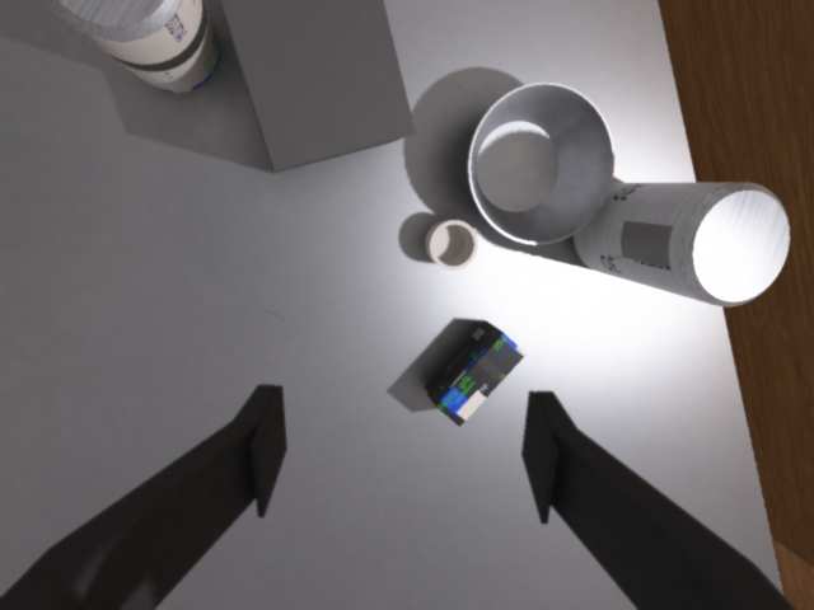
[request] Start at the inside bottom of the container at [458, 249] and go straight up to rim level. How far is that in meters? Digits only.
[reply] 0.017
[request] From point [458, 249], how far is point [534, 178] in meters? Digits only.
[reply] 0.072
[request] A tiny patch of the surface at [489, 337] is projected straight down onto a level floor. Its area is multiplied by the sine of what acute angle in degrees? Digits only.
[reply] 1
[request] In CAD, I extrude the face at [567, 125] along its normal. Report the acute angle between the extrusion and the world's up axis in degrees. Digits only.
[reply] 62
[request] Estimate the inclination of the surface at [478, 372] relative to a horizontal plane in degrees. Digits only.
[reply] 1
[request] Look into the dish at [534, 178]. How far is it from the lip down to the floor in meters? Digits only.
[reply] 0.039
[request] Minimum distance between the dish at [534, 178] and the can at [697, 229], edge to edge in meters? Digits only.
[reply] 0.005
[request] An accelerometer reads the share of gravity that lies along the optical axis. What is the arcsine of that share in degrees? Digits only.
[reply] 73
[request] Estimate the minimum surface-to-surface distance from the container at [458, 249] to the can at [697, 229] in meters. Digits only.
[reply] 0.077
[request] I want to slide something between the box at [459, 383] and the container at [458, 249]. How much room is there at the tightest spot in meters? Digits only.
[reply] 0.048
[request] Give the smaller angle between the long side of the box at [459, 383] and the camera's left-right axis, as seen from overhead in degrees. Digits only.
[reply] 46
